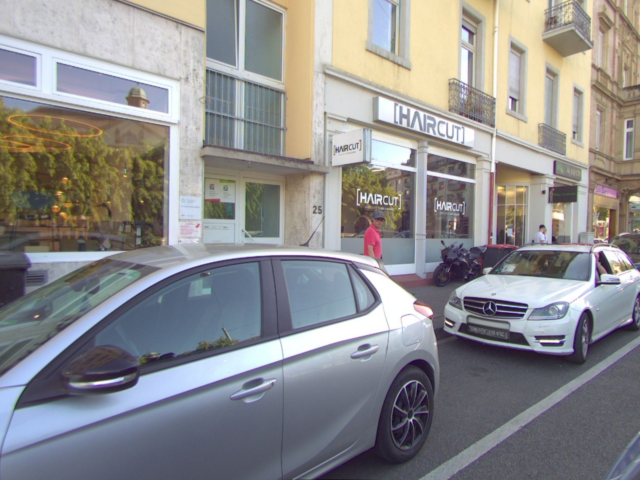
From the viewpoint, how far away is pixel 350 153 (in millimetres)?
7567

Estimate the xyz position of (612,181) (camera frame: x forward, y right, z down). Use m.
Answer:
(19.76, 14.92, -2.87)

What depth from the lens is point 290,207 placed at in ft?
27.0

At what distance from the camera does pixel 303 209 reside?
25.9ft

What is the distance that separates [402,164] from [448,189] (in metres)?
5.60

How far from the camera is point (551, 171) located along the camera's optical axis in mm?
14749

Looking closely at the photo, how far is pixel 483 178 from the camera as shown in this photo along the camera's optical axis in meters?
11.9

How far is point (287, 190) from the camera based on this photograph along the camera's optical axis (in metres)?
8.31

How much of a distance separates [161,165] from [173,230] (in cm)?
134

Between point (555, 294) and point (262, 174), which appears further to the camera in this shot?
point (262, 174)

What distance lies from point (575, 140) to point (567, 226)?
144 inches

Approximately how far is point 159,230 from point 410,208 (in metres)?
5.90

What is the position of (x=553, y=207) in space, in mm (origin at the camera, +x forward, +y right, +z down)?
(15242, 9140, -1227)

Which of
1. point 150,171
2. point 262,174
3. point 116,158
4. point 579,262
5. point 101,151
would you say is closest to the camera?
point 579,262

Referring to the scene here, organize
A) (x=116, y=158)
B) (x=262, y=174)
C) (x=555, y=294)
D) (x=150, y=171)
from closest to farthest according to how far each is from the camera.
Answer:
(x=555, y=294)
(x=150, y=171)
(x=262, y=174)
(x=116, y=158)

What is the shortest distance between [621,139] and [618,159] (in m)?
1.21

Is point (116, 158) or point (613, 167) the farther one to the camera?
point (613, 167)

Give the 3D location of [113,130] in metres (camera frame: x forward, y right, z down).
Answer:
(9.33, -4.79, -2.44)

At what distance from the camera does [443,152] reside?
10.7 m

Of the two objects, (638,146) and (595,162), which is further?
(638,146)

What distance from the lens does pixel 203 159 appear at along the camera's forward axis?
6.91m

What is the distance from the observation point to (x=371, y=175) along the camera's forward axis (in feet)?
52.8

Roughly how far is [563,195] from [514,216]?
8.39ft
